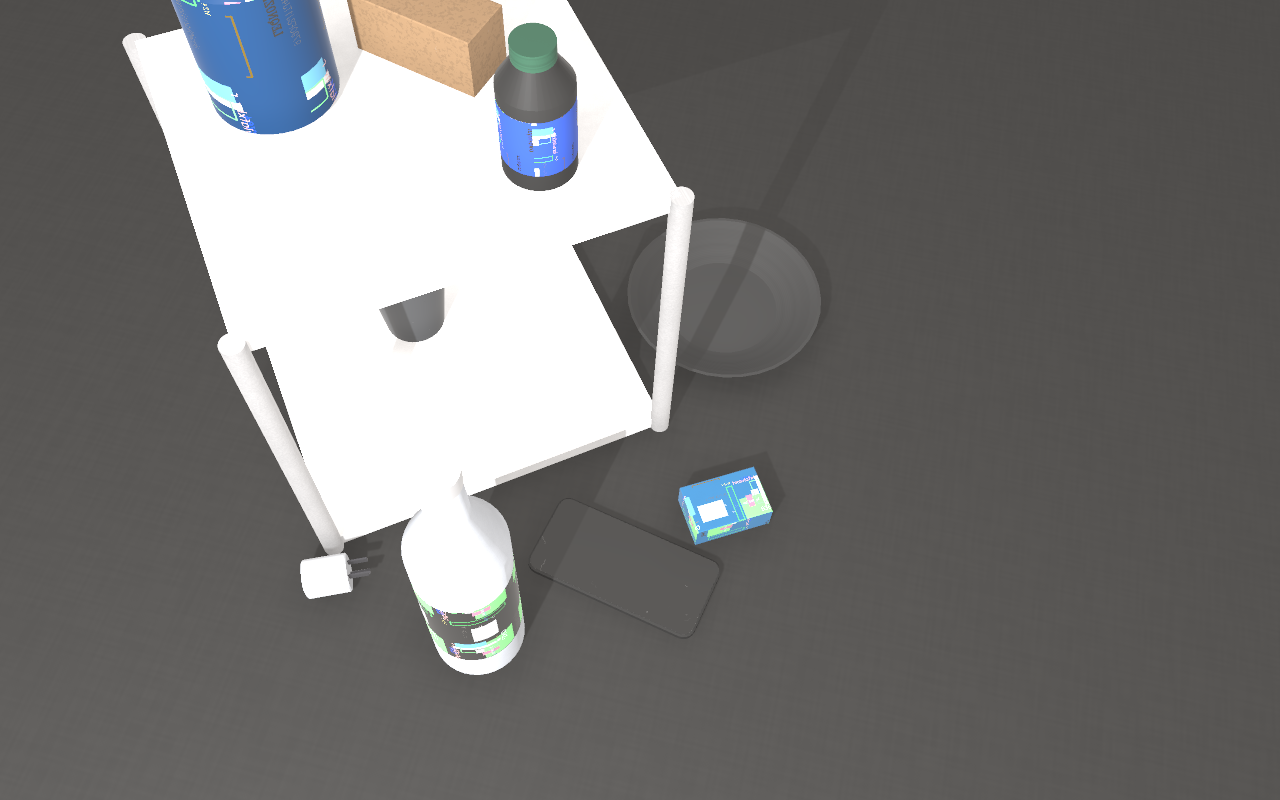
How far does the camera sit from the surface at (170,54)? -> ~83.8 centimeters
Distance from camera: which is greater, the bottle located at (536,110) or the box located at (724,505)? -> The box
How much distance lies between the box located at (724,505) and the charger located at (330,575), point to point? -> ~33.7 centimeters
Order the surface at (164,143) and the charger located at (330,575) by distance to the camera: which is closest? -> The charger located at (330,575)
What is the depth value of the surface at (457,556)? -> ~76.3 centimeters
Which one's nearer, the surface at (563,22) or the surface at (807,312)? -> The surface at (563,22)
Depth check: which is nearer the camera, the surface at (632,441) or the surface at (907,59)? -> The surface at (632,441)
